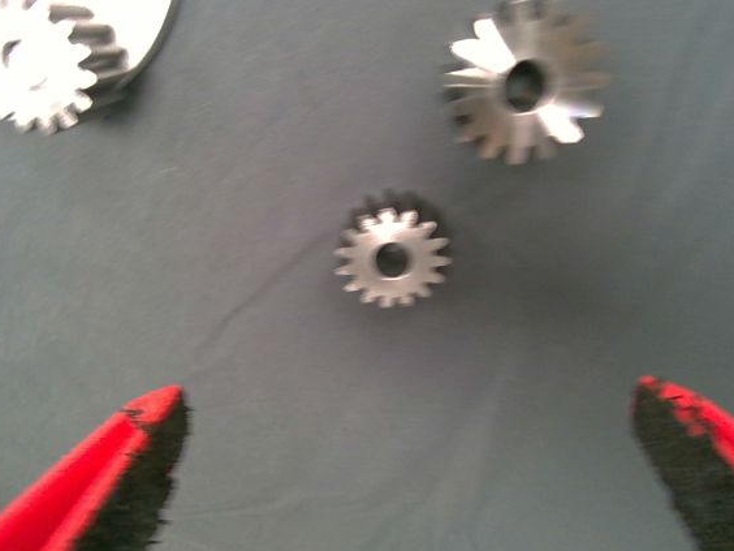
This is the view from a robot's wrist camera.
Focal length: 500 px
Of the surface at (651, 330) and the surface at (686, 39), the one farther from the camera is the surface at (651, 330).
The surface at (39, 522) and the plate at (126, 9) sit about 170 mm from each other.
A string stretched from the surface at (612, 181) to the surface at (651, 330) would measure 75 mm.
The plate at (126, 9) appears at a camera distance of 172 mm.
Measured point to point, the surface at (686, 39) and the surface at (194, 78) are 179 mm apart.
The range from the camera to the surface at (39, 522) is 65 mm.
